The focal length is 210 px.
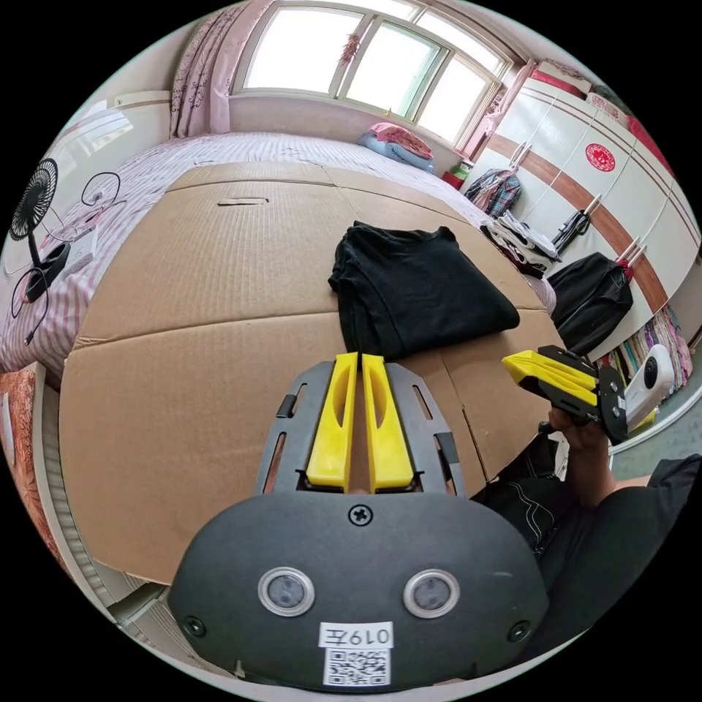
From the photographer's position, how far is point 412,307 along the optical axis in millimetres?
271

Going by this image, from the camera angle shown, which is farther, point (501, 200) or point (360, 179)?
point (501, 200)

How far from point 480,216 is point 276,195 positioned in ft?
4.509

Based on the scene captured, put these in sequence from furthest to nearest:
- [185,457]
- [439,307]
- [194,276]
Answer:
[439,307], [194,276], [185,457]

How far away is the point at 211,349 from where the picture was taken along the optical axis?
17.9 centimetres

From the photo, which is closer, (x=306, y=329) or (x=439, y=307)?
(x=306, y=329)

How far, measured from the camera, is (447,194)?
3.668 ft

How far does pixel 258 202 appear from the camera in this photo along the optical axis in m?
0.339

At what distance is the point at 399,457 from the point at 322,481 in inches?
1.12

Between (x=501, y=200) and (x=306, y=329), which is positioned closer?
(x=306, y=329)

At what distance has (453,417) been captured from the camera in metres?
0.230

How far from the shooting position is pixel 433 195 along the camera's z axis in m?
0.918

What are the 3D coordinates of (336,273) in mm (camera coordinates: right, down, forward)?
(-25, -112, 268)

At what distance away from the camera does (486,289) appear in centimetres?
31.6

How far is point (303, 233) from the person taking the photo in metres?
0.317

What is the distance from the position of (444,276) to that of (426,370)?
0.182m

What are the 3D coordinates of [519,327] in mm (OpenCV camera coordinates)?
(388, -66, 390)

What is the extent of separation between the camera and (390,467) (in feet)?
0.214

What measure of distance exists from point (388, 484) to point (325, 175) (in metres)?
0.820

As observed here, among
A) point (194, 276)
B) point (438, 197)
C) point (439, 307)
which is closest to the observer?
point (194, 276)

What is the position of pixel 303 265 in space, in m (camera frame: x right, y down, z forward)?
(-0.075, -0.130, 0.275)

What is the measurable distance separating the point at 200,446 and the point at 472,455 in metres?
0.290

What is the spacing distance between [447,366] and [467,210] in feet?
4.554
